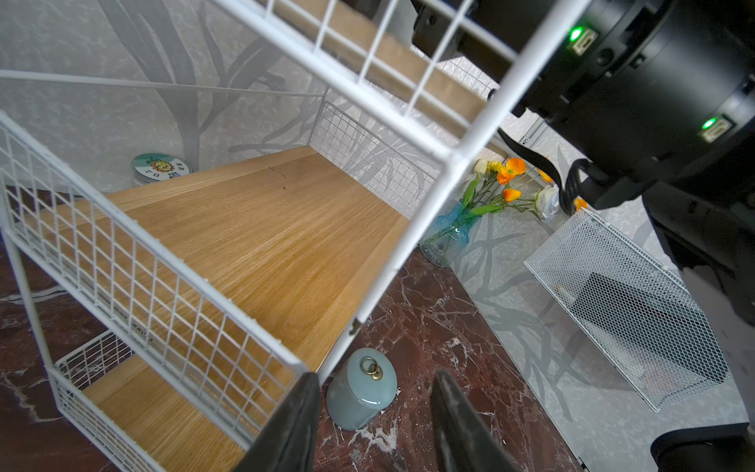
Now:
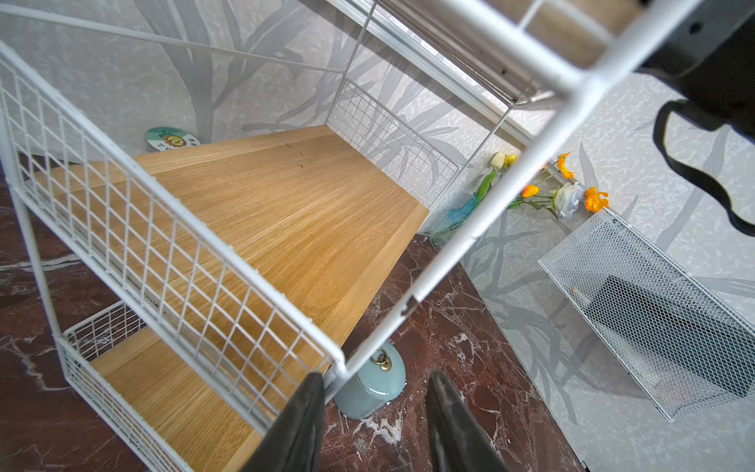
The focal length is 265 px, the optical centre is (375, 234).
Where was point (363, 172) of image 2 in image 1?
[344, 190]
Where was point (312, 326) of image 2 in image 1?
[281, 347]
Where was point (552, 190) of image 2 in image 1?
[534, 193]
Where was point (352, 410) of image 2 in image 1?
[346, 421]
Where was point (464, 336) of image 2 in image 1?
[456, 341]
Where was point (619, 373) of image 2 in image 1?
[608, 367]
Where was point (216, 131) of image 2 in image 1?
[203, 154]
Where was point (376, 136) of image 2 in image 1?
[357, 154]
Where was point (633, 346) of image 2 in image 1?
[617, 340]
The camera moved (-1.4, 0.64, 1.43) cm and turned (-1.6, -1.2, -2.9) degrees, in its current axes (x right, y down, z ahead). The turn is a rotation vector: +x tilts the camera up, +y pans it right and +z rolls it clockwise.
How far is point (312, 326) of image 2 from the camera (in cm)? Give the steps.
Match in image 1: (281, 347)
Lens distortion: small
Without the rotation = (281, 347) rotated by (1.6, 1.2, 2.9) degrees = (283, 333)
Shift in x = 283 − 312 = -29 px
Pixels from centre = 283 − 375 = -92 px
Depth = (focal length × move right − pixels from centre × move ahead) / shift = (265 × (-1.4) − (-92) × 1.43) / (-29) = (-371 − (-131.56)) / (-29) = -239.44 / (-29) = 8.3 cm
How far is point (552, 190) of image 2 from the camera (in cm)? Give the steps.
Match in image 1: (534, 193)
Lens distortion: small
Without the rotation = (534, 193) rotated by (1.6, 1.2, 2.9) degrees = (544, 193)
Shift in x = 544 − 552 = -8 px, too small to triangulate
Estimated depth ≈ 70.8 cm
